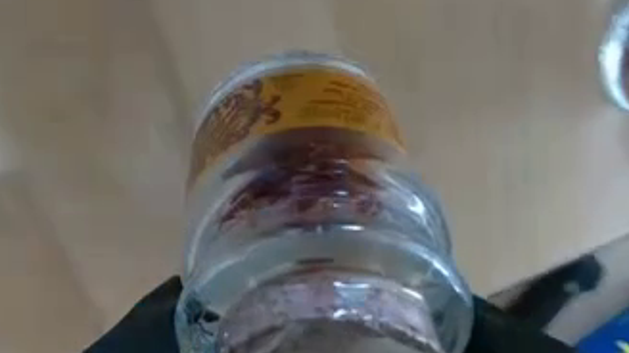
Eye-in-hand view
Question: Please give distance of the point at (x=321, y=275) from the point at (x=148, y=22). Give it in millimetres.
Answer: About 143 millimetres.

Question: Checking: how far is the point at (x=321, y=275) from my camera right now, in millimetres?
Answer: I'd say 72 millimetres.

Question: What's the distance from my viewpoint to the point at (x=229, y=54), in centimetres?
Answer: I'd estimate 15.8 centimetres.

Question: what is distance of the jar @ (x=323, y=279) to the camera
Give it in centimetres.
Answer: It's 7.1 centimetres away.

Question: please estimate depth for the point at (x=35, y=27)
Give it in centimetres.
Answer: Around 18.0 centimetres.

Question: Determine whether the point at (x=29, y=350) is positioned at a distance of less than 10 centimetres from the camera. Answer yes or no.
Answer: No

